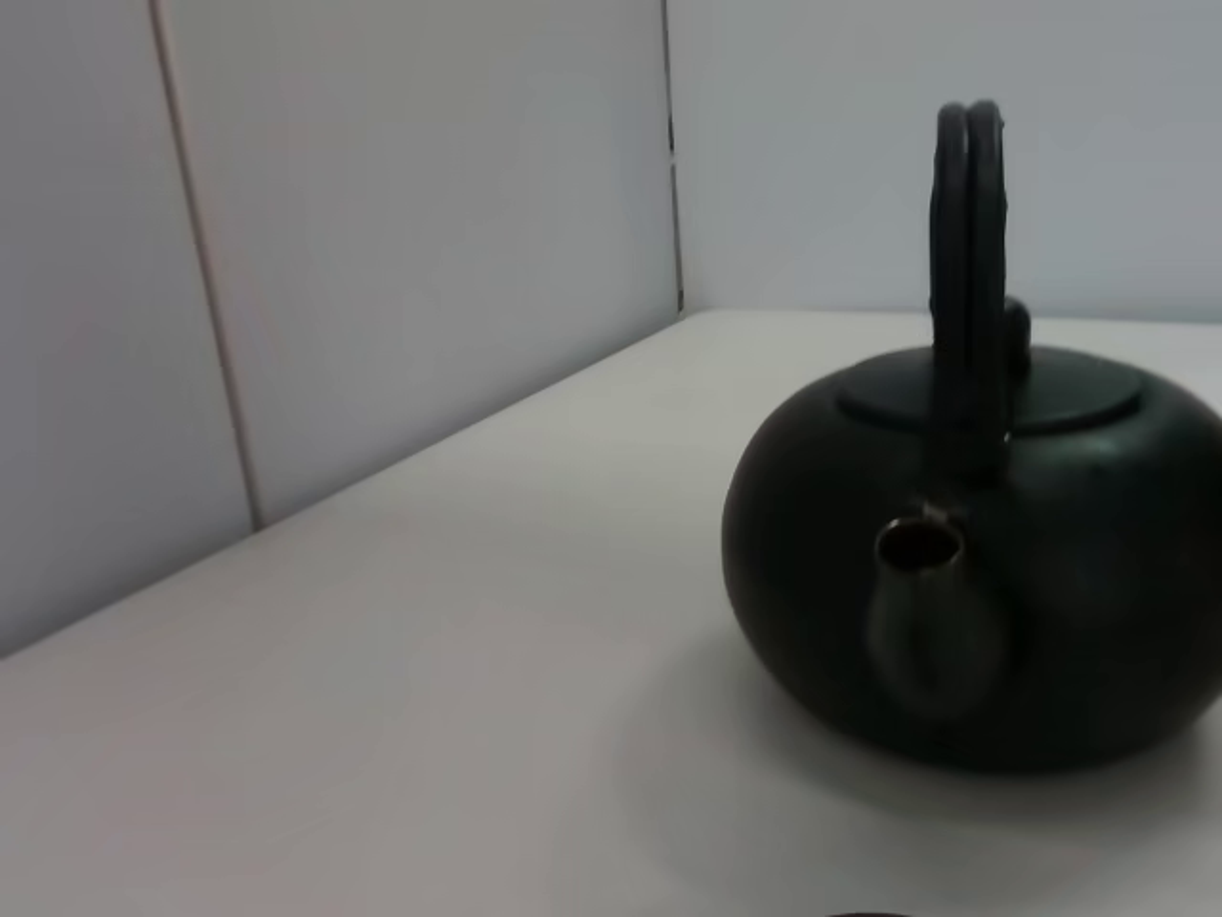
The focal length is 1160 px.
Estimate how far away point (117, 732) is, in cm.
34.5
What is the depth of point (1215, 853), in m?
0.253
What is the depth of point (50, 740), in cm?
34.5
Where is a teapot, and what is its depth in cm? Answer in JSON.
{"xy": [993, 593], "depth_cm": 24.8}
